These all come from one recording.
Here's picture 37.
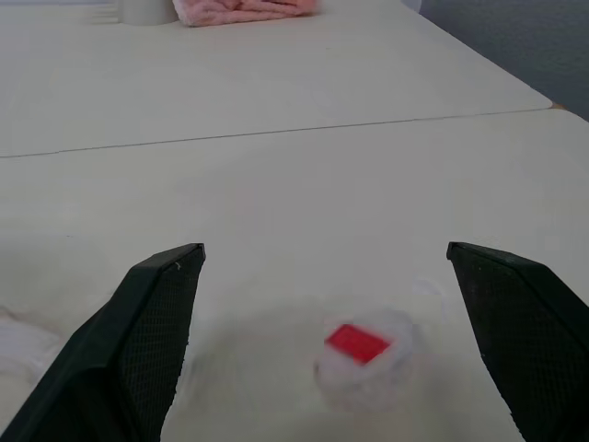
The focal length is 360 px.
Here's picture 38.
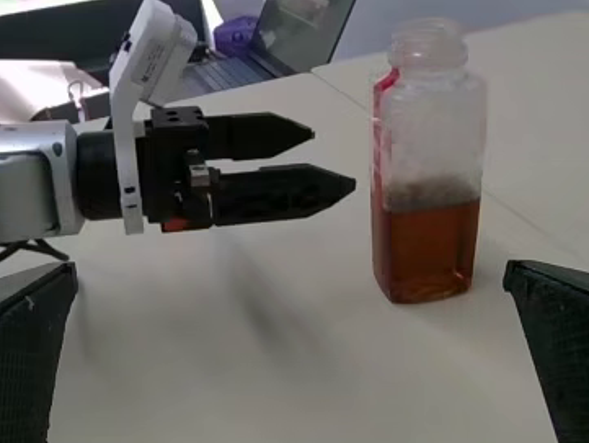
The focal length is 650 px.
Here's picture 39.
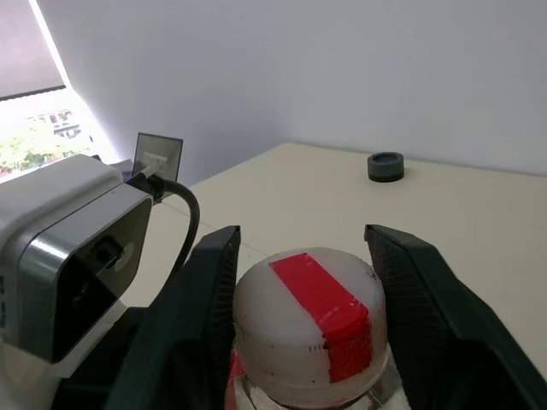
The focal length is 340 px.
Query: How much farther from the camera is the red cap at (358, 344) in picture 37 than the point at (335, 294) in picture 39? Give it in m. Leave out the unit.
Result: 0.052
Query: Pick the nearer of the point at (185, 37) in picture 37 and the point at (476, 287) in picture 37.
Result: point at (476, 287) in picture 37
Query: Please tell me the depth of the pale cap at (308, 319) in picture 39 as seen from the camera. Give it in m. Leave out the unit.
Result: 0.073
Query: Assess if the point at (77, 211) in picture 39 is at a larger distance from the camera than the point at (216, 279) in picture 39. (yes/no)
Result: yes
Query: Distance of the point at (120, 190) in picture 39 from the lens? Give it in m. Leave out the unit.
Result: 0.112
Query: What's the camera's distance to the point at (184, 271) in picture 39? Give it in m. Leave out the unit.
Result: 0.074
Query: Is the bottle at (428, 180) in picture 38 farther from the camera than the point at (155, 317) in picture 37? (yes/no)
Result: yes
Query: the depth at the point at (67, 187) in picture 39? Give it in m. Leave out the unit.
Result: 0.101
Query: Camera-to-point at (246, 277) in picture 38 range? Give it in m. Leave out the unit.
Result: 0.414
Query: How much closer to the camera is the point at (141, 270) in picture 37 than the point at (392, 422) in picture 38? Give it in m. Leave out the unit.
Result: 0.235
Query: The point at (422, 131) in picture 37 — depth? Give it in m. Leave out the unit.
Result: 0.263
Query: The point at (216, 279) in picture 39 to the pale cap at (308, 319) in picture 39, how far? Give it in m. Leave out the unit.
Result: 0.022
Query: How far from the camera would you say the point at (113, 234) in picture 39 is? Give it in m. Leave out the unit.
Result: 0.103
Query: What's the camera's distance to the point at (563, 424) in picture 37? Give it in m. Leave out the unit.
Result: 0.061
